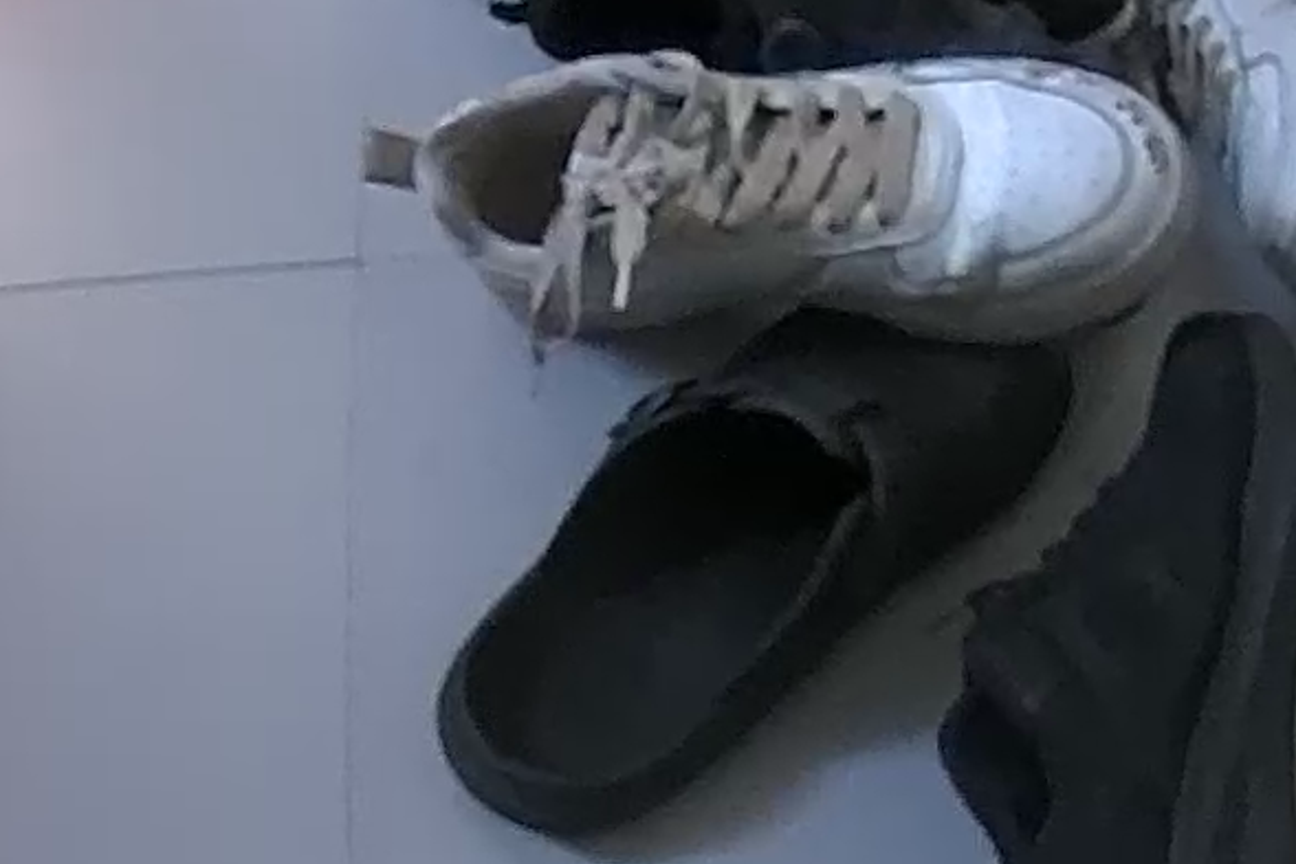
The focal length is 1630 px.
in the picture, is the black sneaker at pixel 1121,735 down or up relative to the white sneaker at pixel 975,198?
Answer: Down
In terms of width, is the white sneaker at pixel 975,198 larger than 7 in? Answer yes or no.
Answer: No
